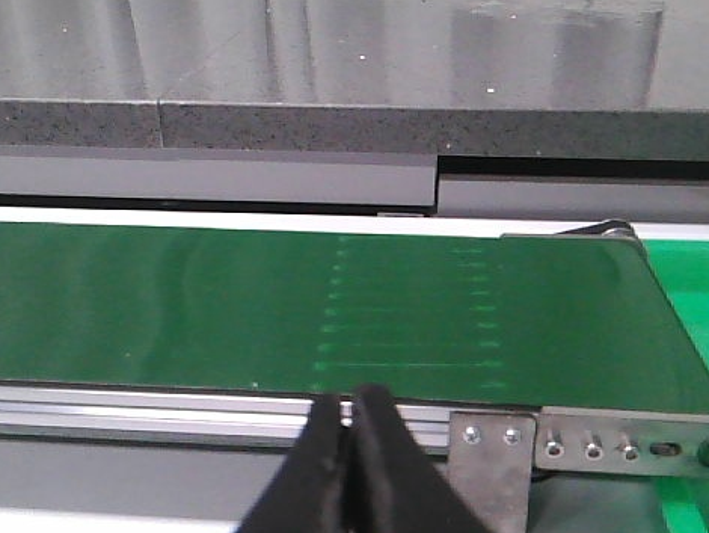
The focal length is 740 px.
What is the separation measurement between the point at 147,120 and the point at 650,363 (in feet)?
1.386

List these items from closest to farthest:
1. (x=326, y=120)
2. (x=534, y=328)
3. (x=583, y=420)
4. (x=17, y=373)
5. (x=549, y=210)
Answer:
(x=583, y=420) < (x=17, y=373) < (x=534, y=328) < (x=326, y=120) < (x=549, y=210)

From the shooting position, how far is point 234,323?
1.135 feet

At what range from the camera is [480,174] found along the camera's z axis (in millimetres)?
607

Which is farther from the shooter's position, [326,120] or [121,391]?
[326,120]

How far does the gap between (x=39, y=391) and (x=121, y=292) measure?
0.075 metres

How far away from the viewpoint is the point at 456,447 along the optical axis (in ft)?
0.985

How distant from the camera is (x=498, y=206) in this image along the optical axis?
0.612 meters

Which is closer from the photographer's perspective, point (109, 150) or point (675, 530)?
point (675, 530)

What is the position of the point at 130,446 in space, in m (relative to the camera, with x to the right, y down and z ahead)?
(-0.108, 0.086, 0.361)

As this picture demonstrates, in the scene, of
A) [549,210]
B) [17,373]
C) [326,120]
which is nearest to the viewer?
[17,373]

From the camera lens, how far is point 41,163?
62.1 cm

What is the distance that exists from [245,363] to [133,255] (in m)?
0.121

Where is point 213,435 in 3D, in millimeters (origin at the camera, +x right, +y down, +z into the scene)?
(-58, 70, 310)

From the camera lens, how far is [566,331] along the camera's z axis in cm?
33.9

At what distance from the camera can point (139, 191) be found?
0.628m

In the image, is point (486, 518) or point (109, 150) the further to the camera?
point (109, 150)

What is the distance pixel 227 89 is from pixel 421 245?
279 mm

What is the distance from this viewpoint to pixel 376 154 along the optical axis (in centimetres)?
59.1

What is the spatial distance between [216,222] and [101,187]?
4.26 inches

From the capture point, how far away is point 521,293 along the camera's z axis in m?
0.369

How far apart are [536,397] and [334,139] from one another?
0.332 metres

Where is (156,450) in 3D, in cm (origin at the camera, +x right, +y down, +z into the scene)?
(-9.9, 9.2, 37.3)
